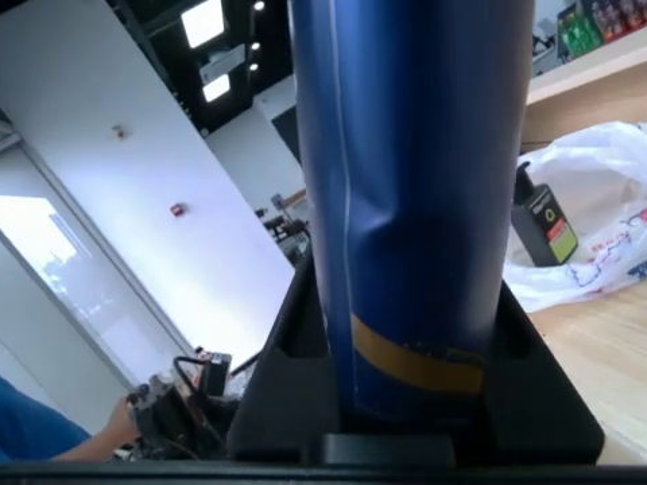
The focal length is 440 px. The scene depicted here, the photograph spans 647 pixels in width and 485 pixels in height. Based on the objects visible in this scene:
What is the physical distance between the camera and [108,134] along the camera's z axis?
129.48 inches

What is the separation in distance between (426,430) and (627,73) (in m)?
0.837

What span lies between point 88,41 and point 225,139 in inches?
81.23

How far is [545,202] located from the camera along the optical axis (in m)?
0.542

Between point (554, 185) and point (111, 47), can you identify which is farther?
point (111, 47)

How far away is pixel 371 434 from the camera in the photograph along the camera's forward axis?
69mm

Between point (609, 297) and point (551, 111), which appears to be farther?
point (551, 111)

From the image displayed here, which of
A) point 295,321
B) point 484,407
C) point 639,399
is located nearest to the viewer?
point 484,407

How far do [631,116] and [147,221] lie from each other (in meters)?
3.242

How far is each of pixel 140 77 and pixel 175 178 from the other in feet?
2.475

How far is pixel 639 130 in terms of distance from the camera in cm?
52.7

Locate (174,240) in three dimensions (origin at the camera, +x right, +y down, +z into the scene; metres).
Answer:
(-1.117, -0.014, 3.430)

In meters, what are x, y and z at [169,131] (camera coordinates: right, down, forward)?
(-1.119, -0.812, 3.313)

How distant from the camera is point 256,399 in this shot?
7.3 centimetres

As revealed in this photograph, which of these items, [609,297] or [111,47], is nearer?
[609,297]

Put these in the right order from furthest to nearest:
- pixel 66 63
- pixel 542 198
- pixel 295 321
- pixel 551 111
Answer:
pixel 66 63
pixel 551 111
pixel 542 198
pixel 295 321

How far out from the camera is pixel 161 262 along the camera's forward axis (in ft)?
11.281

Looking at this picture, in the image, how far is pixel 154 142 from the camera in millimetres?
3318

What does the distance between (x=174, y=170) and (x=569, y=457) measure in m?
3.529

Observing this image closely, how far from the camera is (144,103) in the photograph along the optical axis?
129.34 inches

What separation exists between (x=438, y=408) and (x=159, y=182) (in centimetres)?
355.1

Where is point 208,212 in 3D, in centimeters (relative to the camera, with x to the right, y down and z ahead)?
(-86.6, -22.9, 342.5)

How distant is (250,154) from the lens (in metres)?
5.205
